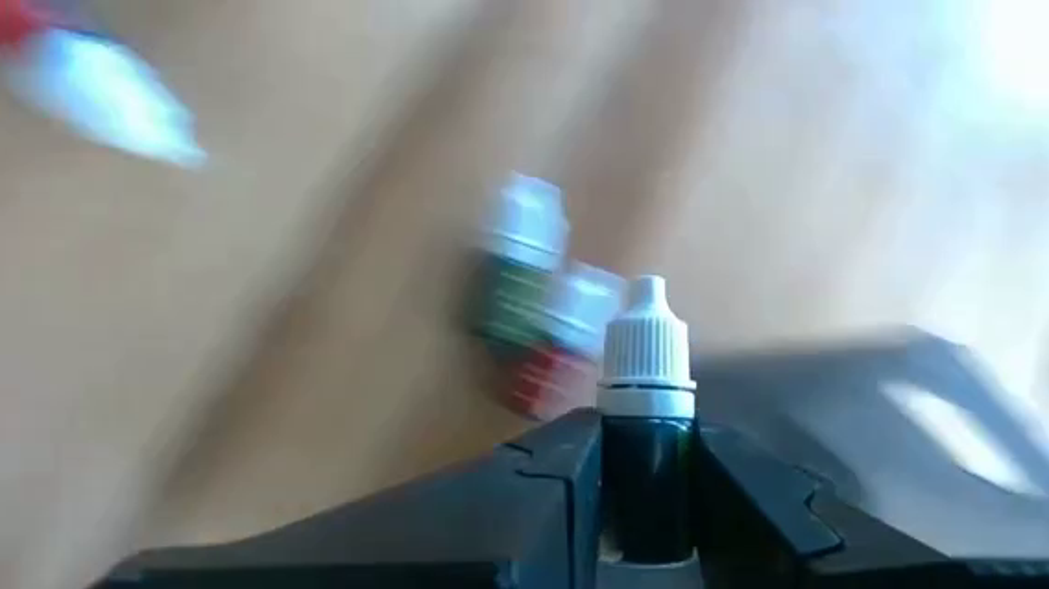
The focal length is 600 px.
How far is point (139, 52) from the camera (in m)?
0.134
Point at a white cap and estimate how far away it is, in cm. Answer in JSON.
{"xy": [645, 386], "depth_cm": 9.4}
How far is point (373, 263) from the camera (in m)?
0.157
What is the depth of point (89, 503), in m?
0.133
